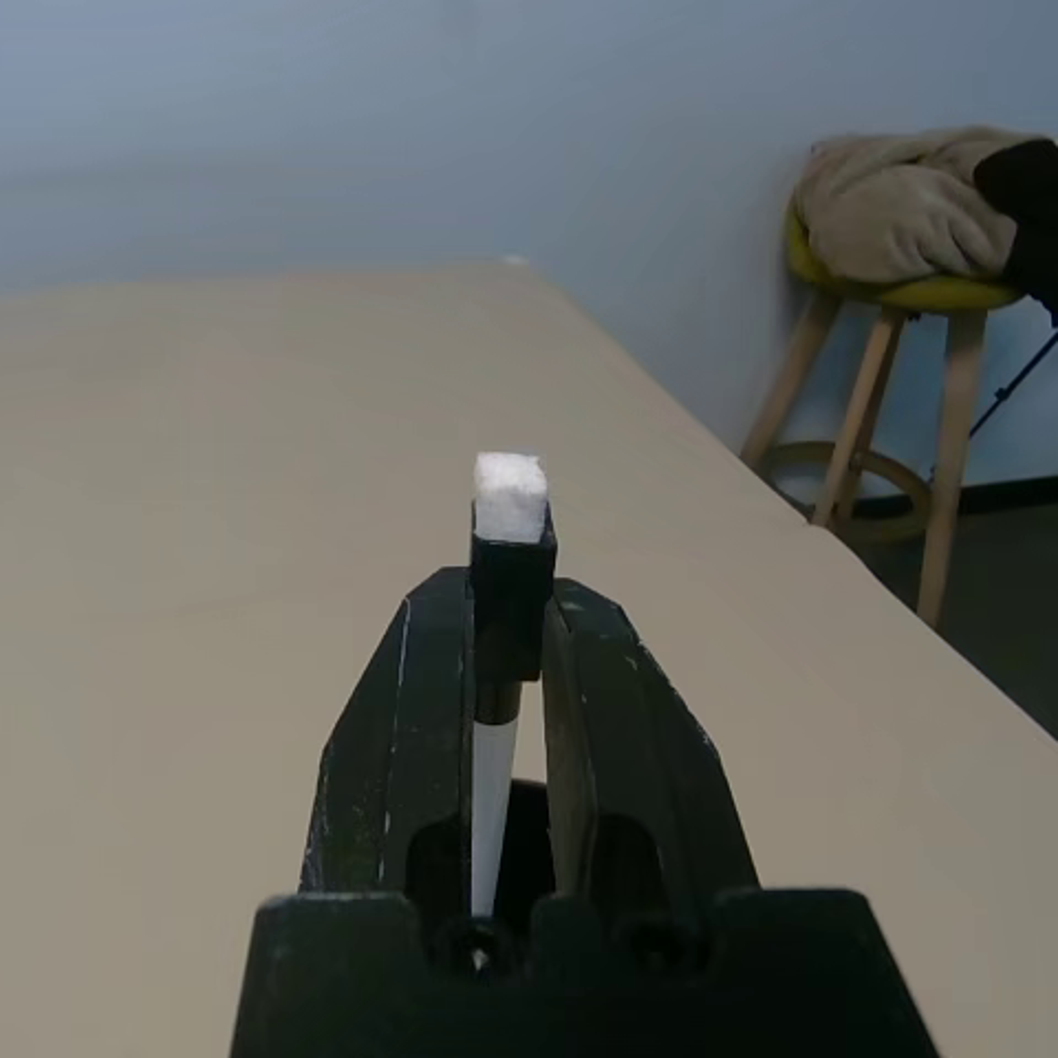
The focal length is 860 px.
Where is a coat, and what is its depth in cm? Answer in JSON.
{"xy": [929, 208], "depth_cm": 113.2}
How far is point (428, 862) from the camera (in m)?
0.078
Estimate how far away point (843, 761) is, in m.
0.356
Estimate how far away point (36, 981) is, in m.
0.278
